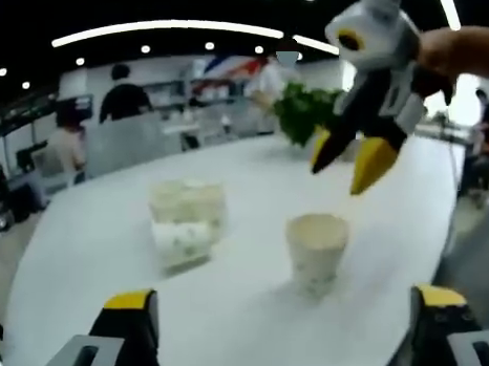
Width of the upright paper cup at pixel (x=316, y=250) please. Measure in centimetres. I'd estimate 5.7 cm.
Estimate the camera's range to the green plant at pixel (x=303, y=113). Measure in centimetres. 75.4 cm.
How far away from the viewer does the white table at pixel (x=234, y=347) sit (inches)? It's about 7.6 in away.
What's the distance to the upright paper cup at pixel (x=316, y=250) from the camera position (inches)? About 8.5 in from the camera.
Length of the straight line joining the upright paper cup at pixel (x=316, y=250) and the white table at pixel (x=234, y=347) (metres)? Straight line: 0.136 m.
